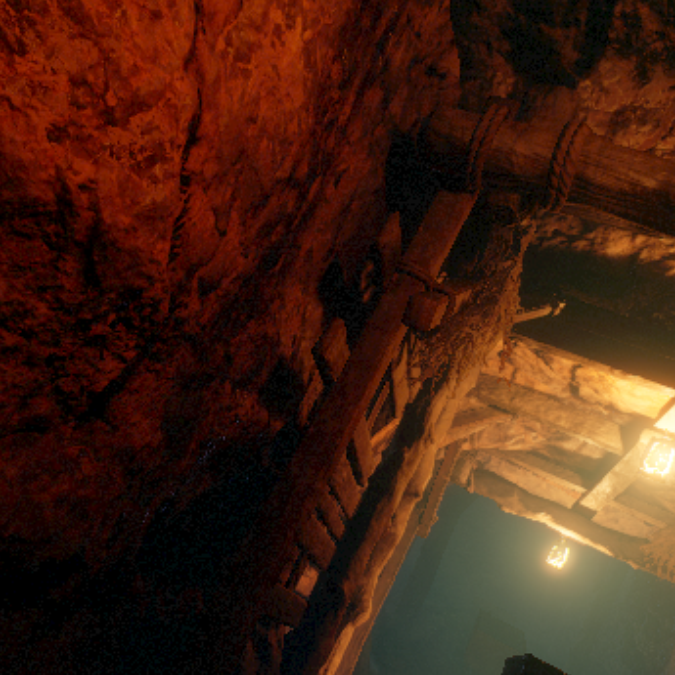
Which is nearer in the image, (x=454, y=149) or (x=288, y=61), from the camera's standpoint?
(x=288, y=61)

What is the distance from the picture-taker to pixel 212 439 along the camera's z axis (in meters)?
3.37

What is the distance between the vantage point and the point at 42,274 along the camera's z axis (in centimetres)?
192

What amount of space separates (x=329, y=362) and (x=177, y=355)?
0.96 m

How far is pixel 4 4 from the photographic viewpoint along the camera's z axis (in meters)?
1.54

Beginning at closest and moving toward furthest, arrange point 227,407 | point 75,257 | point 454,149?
point 75,257, point 227,407, point 454,149

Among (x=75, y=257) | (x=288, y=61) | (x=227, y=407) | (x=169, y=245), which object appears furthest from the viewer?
(x=227, y=407)

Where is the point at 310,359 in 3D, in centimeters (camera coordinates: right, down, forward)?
(-21, 15, 414)

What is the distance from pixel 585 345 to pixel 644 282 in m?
0.84

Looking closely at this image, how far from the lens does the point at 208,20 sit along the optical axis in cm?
220

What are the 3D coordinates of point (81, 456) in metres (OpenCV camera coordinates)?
(-1.06, 0.49, 2.43)

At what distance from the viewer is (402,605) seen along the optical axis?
595 inches

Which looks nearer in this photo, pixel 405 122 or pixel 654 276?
pixel 405 122

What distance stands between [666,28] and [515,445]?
6.30 metres

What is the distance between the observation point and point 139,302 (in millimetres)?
2284

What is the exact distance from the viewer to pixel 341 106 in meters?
3.41

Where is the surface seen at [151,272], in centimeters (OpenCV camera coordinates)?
(-69, -23, 223)

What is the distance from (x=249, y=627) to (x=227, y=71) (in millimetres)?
2608

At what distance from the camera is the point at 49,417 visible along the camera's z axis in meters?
2.24

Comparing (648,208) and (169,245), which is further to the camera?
(648,208)

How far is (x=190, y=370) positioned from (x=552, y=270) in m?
3.88

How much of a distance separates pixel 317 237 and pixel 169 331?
1461 millimetres

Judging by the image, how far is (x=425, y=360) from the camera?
5552 millimetres
